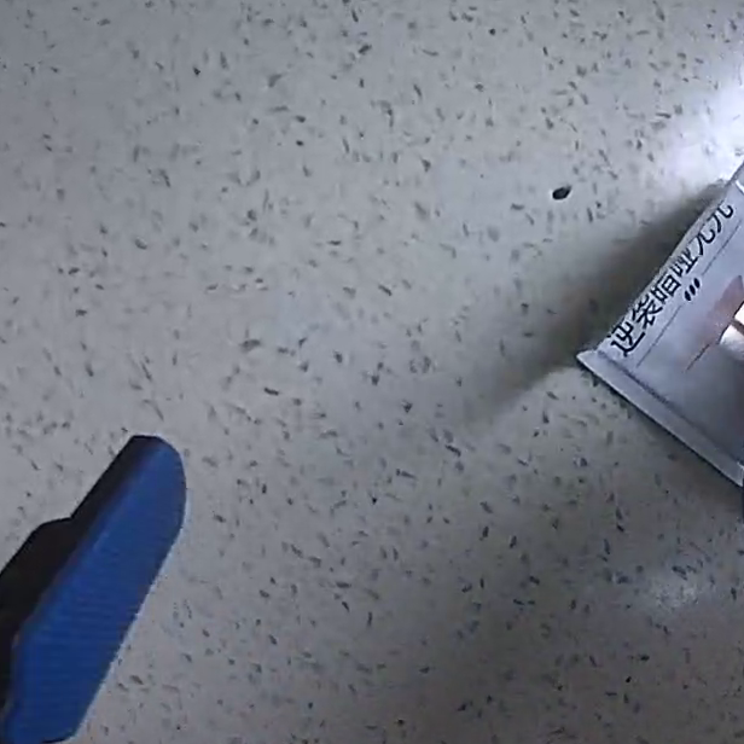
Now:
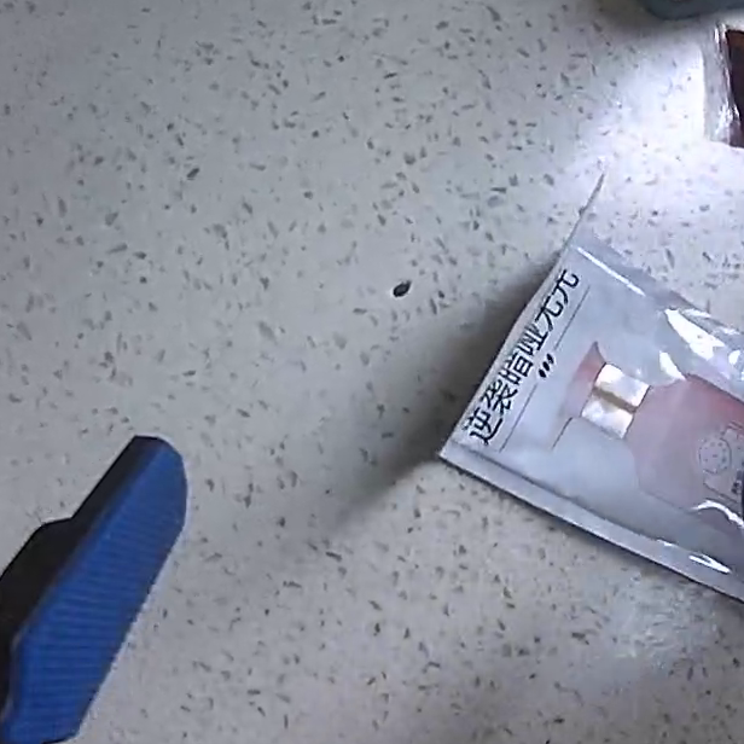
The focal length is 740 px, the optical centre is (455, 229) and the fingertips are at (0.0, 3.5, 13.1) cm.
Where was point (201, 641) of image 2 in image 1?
[297, 522]
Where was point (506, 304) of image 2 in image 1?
[661, 226]
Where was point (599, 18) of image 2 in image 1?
out of view
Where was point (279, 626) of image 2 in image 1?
[384, 517]
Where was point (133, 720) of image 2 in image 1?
[204, 599]
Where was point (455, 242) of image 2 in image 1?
[618, 157]
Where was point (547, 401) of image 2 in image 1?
[688, 324]
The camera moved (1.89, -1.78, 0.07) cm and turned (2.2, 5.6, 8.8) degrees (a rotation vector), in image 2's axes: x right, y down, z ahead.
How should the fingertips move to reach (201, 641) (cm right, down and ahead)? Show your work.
Same point in image 1: (297, 522)
Lens distortion: too large to triangulate
Depth by eye ~ 13.4 cm
Right of the camera ~ -5.5 cm
Down from the camera ~ 8.8 cm
Offset = (right, down, depth) - fingertips = (-5.5, 8.8, 13.4) - (0.0, 3.5, 13.1) = (-5.5, 5.3, 0.3) cm
Between the fingers? no
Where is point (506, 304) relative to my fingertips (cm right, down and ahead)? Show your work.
Same point in image 1: (661, 226)
Lens distortion: small
Without the rotation = (661, 226) rotated by (-2.2, -5.6, -8.8) degrees = (584, 229)
Parallax in x = 584 - 506 = 78 px
Pixels from centre = 584 - 455 = 129 px
Depth = (focal length * move right - pixels from centre * move ahead) / parallax = (740 * 1.89 - 129 * 0.07) / 78 = (1398.6 - 9.03) / 78 = 1389.57 / 78 = 17.8 cm
Right of the camera = (x - centre x) * depth / focal length = (506 - 455) * 17.8 / 740 = 1.2 cm
Down from the camera = (y - centre y) * depth / focal length = (304 - 229) * 17.8 / 740 = 1.8 cm
Offset = (right, down, depth) - fingertips = (1.2, 1.8, 17.8) - (0.0, 3.5, 13.1) = (1.2, -1.7, 4.7) cm
Between the fingers? no
